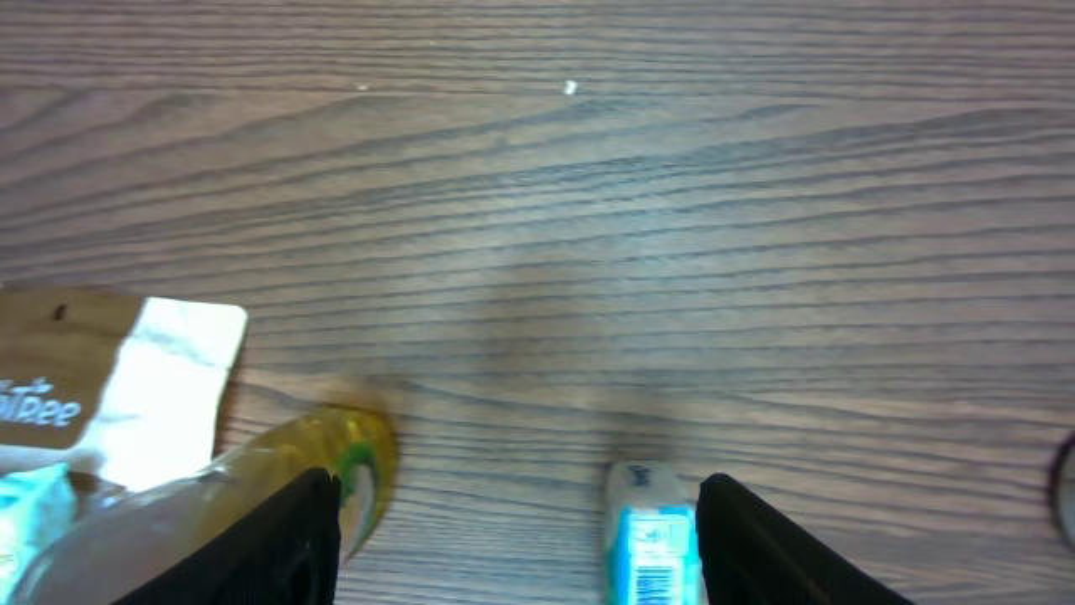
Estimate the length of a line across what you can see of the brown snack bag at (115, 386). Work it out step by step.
True size: about 7.6 cm
Edge pixels: (107, 479), (124, 296)
Size in pixels = sqrt((124 - 107)^2 + (479 - 296)^2) = 184 px
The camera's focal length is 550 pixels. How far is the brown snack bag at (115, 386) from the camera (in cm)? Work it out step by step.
Distance = focal length * true size / size in pixels = 550 * 7.6 / 184 = 22.7 cm
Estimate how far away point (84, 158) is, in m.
0.24
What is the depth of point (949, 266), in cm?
21.9
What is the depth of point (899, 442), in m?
0.22
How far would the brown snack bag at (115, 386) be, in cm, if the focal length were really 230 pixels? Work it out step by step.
Distance = focal length * true size / size in pixels = 230 * 7.6 / 184 = 9.5 cm
